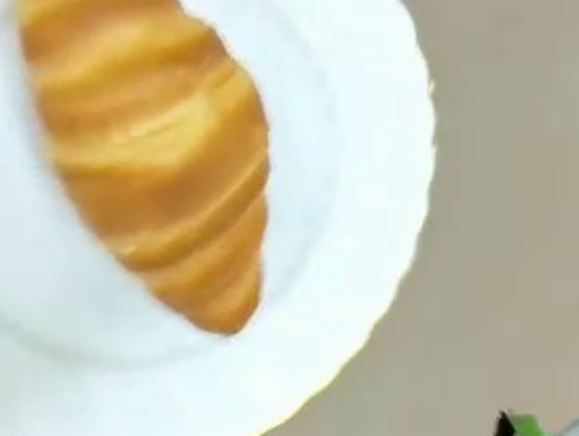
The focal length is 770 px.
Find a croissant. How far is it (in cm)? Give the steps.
Location: (142, 125)
Edges: (66, 192), (236, 59)
Apparent size = √((236 - 66)² + (192 - 59)²) = 216 px
Real size ≈ 6.7 cm
Distance = focal length · real size / apparent size = 770 · 6.7 / 216 = 23.9 cm
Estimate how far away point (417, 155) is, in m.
0.291
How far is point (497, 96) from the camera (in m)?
0.312
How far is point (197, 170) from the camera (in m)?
0.227
